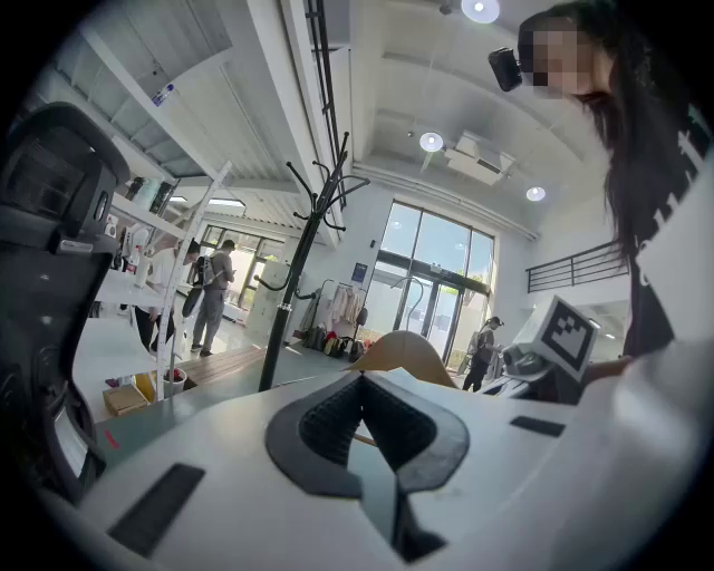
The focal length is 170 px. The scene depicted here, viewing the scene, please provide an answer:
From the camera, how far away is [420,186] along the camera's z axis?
405.8 cm

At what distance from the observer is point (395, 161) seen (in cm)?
398.6

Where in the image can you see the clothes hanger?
(408, 351)

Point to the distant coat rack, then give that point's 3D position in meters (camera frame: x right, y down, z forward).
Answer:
(292,278), at (-0.249, -0.031, 0.607)

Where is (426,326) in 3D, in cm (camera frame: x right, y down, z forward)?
(176.2, 103.7, 416.5)

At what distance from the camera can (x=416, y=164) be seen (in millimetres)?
3976

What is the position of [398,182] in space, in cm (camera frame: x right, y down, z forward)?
(108.4, -286.3, 412.1)

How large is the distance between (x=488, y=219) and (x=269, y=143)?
5677mm

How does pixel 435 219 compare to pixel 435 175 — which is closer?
pixel 435 175

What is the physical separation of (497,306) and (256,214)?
7.02 m

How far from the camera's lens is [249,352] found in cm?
234.7

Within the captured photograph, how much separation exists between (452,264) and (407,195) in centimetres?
234.4

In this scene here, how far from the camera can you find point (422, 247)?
444.4 centimetres

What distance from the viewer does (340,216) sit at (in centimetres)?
342.0

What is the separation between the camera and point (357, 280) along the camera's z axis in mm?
3977

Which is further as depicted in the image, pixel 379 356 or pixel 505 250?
pixel 505 250

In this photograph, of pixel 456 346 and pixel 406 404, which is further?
pixel 456 346

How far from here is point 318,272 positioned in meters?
3.97

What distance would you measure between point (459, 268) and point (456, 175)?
2688 millimetres
